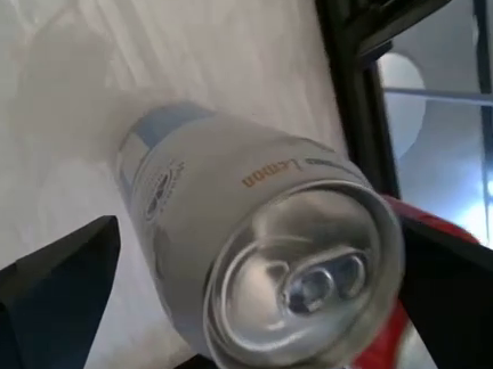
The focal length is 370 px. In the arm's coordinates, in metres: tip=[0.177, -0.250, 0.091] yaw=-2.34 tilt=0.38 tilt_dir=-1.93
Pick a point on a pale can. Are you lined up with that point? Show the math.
Pale can: pixel (250, 243)
Going straight down, the gripper lands at: (249, 237)
Error right in the picture ≈ -0.012 m
Error up in the picture ≈ 0.009 m
Picture right, in the arm's axes = (cos(yaw), sin(yaw)) = (cos(-2.34), sin(-2.34)) = (-0.696, -0.718)
Picture up, in the arm's axes = (-sin(yaw), cos(yaw)) = (0.718, -0.696)
Move = error right × picture right + error up × picture up = -0.012 × (-0.696, -0.718) + 0.009 × (0.718, -0.696) = (0.015, 0.002) m
Goal = tip + move = (0.177, -0.250) + (0.015, 0.002) = (0.192, -0.248) m
Length of the move = √(0.015² + 0.002²) = 0.015 m
Lined up (within 0.02 m)? 0.015 < 0.02, so yes
